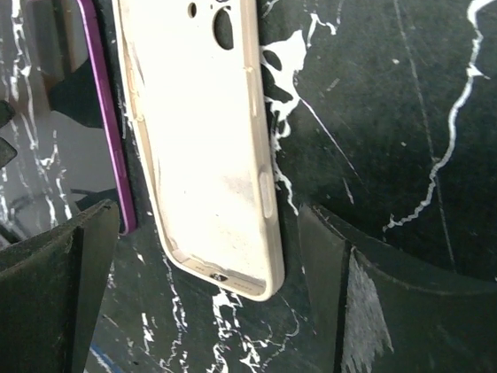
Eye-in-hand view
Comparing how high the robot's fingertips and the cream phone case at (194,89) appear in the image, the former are lower.
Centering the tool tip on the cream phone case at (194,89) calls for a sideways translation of 6mm left.
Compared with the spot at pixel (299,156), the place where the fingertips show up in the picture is lower.
